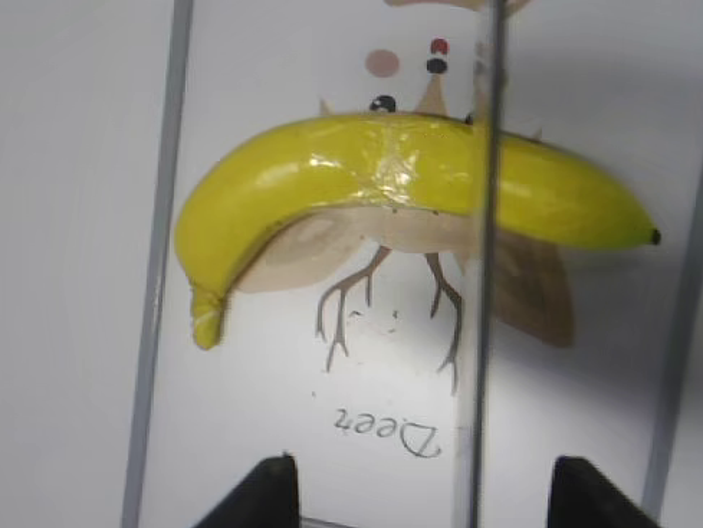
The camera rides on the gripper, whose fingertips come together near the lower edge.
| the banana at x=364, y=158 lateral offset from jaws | 0.019 m to the left |
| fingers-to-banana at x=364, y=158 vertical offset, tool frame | 0.039 m up |
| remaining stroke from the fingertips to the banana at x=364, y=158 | 0.162 m |
